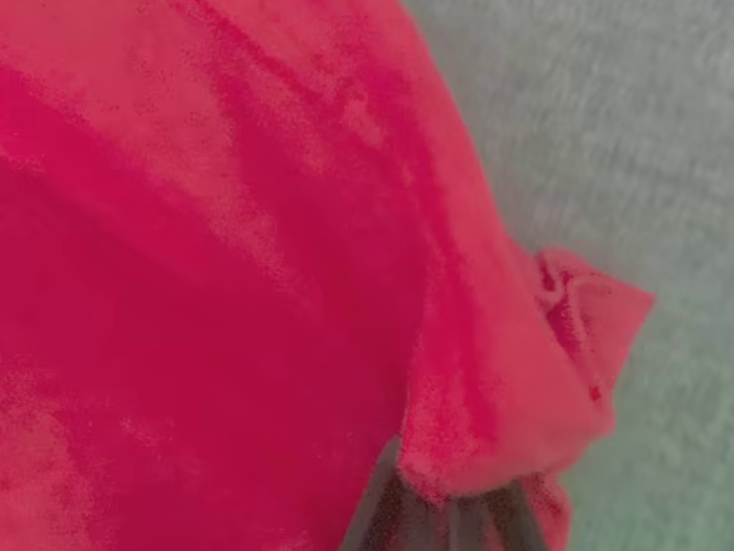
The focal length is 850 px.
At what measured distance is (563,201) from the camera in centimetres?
12.4

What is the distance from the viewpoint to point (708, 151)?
0.123 m

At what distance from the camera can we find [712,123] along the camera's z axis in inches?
4.84

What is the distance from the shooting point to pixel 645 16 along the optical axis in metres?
0.124
